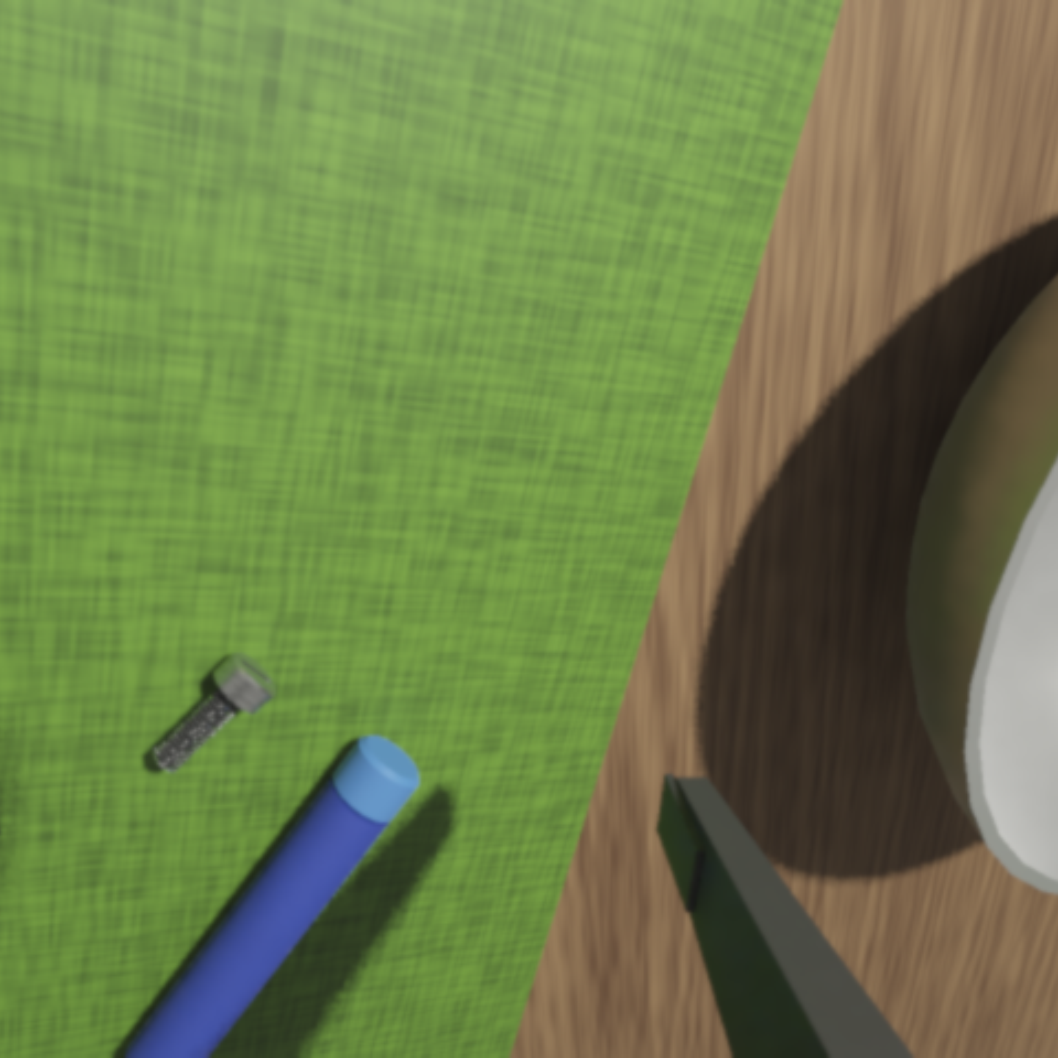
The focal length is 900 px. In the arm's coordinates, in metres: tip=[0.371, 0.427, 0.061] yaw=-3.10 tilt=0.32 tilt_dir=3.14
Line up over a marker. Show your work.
Marker: at (281, 902)
Going straight down, the gripper lands at: (281, 675)
Offset right in the picture ≈ -0.005 m
Offset up in the picture ≈ -0.038 m
Picture right, in the arm's axes = (cos(yaw), sin(yaw)) = (cos(-3.10), sin(-3.10)) = (-0.999, -0.042)
Picture up, in the arm's axes = (-sin(yaw), cos(yaw)) = (0.042, -0.999)
Move = offset right × picture right + offset up × picture up = -0.005 × (-0.999, -0.042) + (-0.038) × (0.042, -0.999) = (0.003, 0.038) m
Target = tip + move = (0.371, 0.427) + (0.003, 0.038) = (0.374, 0.465) m
Distance to move = √(0.003² + 0.038²) = 0.038 m
Lined up before the move (within 0.02 m)? 0.038 ≥ 0.02, so no
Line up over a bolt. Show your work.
Bolt: at (214, 710)
Going straight down, the gripper lands at: (281, 675)
Offset right in the picture ≈ -0.012 m
Offset up in the picture ≈ 0.000 m
Picture right, in the arm's axes = (cos(yaw), sin(yaw)) = (cos(-3.10), sin(-3.10)) = (-0.999, -0.042)
Picture up, in the arm's axes = (-sin(yaw), cos(yaw)) = (0.042, -0.999)
Move = offset right × picture right + offset up × picture up = -0.012 × (-0.999, -0.042) + 0.000 × (0.042, -0.999) = (0.012, 0.001) m
Target = tip + move = (0.371, 0.427) + (0.012, 0.001) = (0.383, 0.428) m
Distance to move = √(0.012² + 0.001²) = 0.012 m
Lined up before the move (within 0.02 m)? 0.012 < 0.02, so yes
